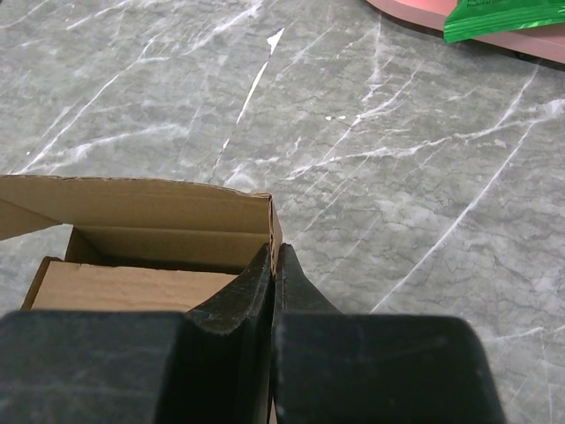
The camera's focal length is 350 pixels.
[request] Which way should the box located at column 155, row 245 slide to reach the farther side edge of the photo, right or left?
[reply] right
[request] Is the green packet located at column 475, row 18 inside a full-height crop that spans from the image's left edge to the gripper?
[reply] no
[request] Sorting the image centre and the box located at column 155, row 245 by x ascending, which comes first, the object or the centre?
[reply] the object
